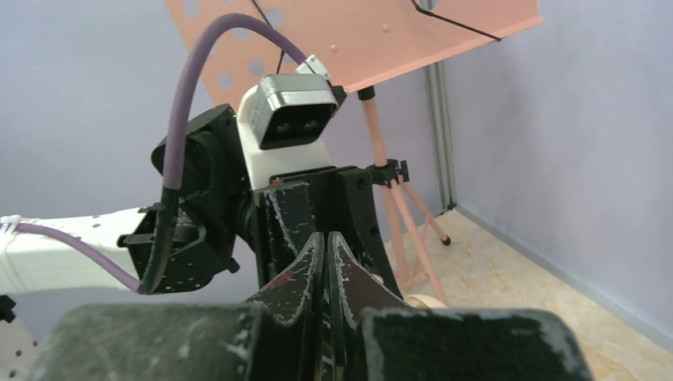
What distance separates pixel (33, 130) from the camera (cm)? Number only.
53.6
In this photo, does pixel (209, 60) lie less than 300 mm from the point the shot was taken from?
nope
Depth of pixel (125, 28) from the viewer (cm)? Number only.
52.6
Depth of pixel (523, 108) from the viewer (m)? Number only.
0.592
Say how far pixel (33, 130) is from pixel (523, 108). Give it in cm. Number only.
80.7
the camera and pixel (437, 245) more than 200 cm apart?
nope
